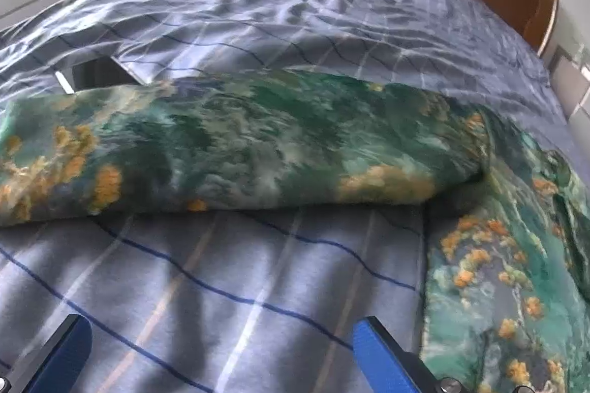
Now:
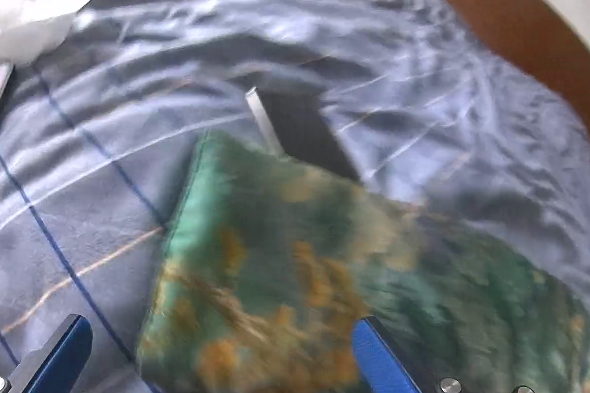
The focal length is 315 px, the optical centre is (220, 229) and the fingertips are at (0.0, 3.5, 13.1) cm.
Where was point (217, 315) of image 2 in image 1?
[4, 175]
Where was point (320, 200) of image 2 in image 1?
[80, 102]
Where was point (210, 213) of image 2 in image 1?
[3, 135]
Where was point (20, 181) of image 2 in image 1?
out of view
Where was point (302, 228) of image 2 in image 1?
[64, 119]
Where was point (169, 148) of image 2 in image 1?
out of view
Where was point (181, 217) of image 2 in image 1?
out of view
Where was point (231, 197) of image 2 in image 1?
[16, 123]
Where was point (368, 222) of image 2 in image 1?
[118, 99]
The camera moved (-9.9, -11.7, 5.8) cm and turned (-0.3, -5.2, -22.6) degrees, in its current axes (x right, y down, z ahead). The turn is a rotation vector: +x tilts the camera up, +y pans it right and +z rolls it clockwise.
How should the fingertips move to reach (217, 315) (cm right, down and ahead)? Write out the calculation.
In image 1: (4, 175)
Lens distortion: too large to triangulate
Depth ~ 11.7 cm
Right of the camera = (x - centre x) * depth / focal length = (217 - 220) * 11.7 / 315 = -0.1 cm
Down from the camera = (y - centre y) * depth / focal length = (315 - 229) * 11.7 / 315 = 3.2 cm
From the fingertips = (right, down, depth) - fingertips = (-0.1, 3.2, 11.7) - (0.0, 3.5, 13.1) = (-0.1, -0.3, -1.4) cm
Between the fingers? yes
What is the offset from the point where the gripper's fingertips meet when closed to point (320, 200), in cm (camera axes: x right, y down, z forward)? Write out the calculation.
In image 1: (80, 102)
Lens distortion: too large to triangulate
Depth ~ 16.5 cm
Right of the camera ~ 5.5 cm
Down from the camera ~ -1.6 cm
From the fingertips = (right, down, depth) - fingertips = (5.5, -1.6, 16.5) - (0.0, 3.5, 13.1) = (5.5, -5.1, 3.4) cm
Between the fingers? no
